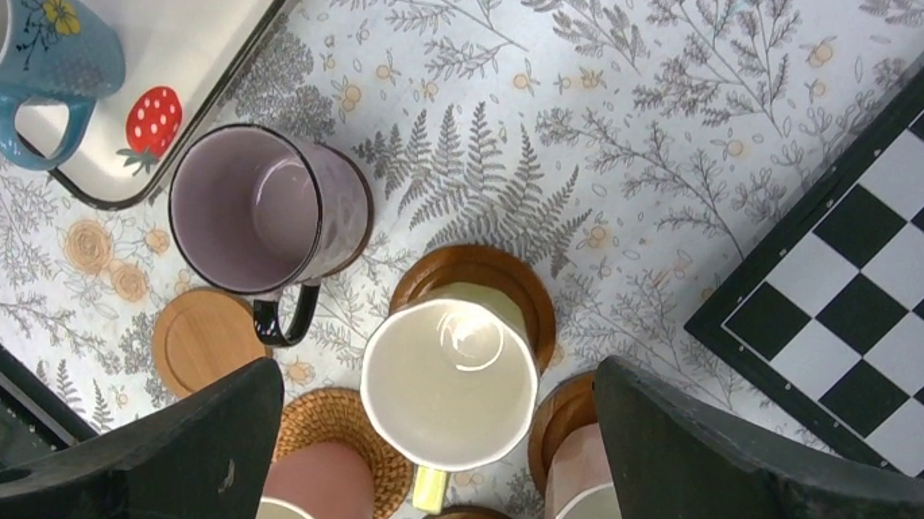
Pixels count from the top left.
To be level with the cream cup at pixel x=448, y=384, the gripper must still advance 3.7 inches.
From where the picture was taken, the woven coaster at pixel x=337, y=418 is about 16.1 inches away.
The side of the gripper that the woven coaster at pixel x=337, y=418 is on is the left.
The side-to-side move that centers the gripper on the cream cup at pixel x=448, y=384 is 0.2 inches right.
